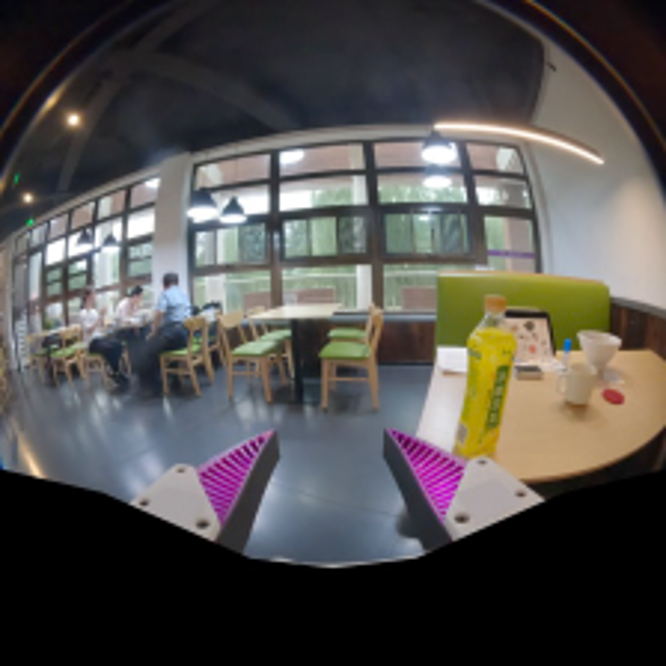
[INFO] the point at 227,402 camera range: 2.24 meters.
[INFO] direct distance the point at 385,545–the point at 334,328: 2.54 meters.
[INFO] measured depth of the point at 444,245: 2.96 meters.
[INFO] camera-to-point at 215,188 distance: 3.07 meters.
[INFO] excess range of the point at 236,215 relative to the point at 385,545: 1.67 meters.
[INFO] straight-line distance the point at 120,382 to the point at 227,402: 1.61 meters.
[INFO] the point at 120,382 distance to camera: 2.30 meters.
